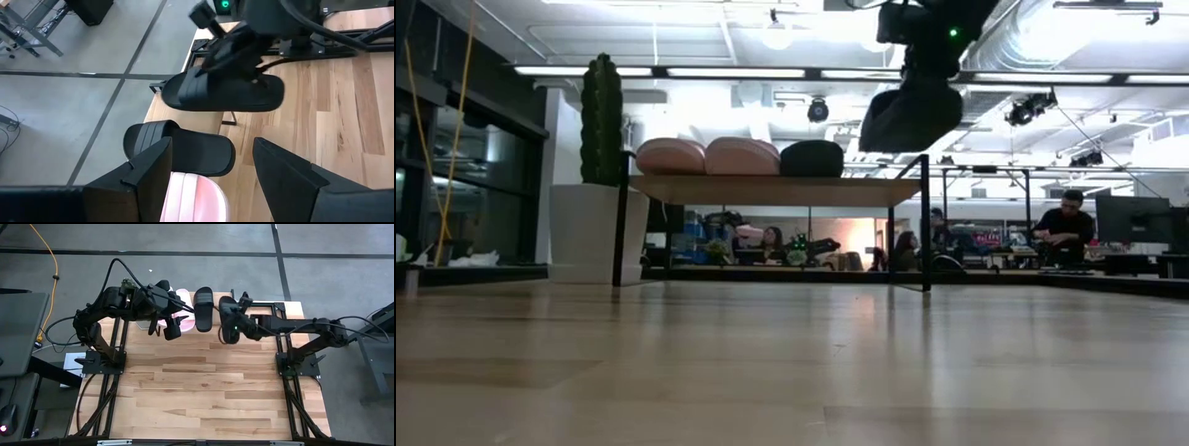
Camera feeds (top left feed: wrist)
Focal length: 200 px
[request] In the wrist cam, what up/down offset separates the end effector's pointing axis from the pink slide at pixel (194,197)? I need it in m. Digits only. Count up as positive.
[reply] -0.186
[request] How much more forward travel do the fingers need to be level with the pink slide at pixel (194,197)? I need it in m. Digits only.
[reply] 0.162
[request] How far to the left or right of where the gripper is pointing is the pink slide at pixel (194,197)? I need it in m. Digits only. Positive means right.
[reply] -0.017
